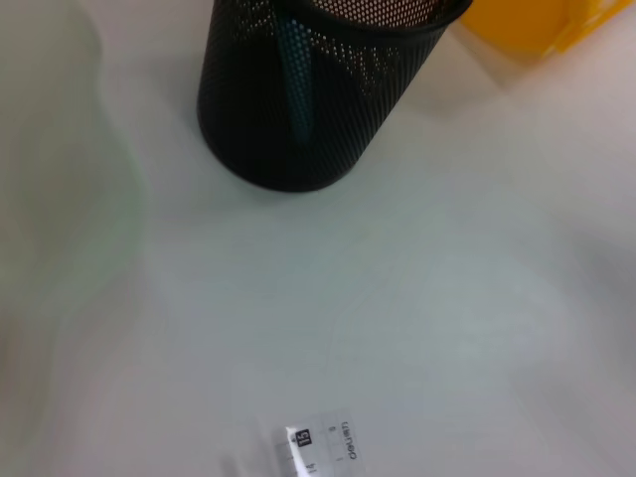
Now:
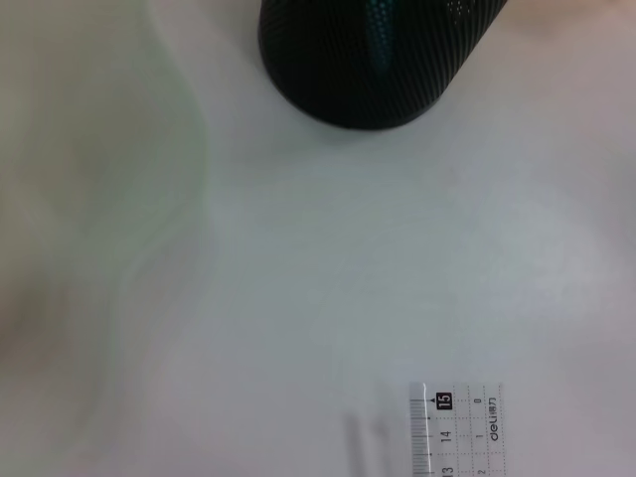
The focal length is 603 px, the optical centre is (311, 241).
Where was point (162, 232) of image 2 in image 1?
[96, 278]
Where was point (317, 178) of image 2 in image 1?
[244, 232]
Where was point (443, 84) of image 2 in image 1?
[357, 155]
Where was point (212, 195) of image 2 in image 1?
[145, 245]
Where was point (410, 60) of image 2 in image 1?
[326, 134]
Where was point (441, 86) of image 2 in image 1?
[355, 157]
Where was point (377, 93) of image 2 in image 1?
[298, 160]
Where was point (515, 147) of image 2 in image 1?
[419, 211]
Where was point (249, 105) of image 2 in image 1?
[184, 166]
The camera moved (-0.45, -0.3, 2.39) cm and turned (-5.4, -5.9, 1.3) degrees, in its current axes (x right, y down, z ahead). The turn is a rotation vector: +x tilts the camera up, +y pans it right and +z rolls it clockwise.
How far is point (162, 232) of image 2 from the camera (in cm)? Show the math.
In image 1: (96, 278)
Lens distortion: small
Corrected for the turn = (96, 278) rotated by (5.4, 5.9, -1.3) degrees = (164, 225)
Shift in y = 225 − 232 = -7 px, too small to triangulate
Depth ≈ 20.5 cm
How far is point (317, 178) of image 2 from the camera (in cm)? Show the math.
In image 1: (244, 232)
Lens distortion: small
Corrected for the turn = (244, 232) rotated by (5.4, 5.9, -1.3) degrees = (305, 176)
Shift in x = 305 − 317 = -12 px
Pixels from centre = 305 − 311 = -6 px
Depth = (focal length × move right − pixels from centre × move ahead) / shift = (603 × (-0.45) − (-6) × 2.39) / (-12) = (-271.35 − (-14.34)) / (-12) = -257.01 / (-12) = 21.4 cm
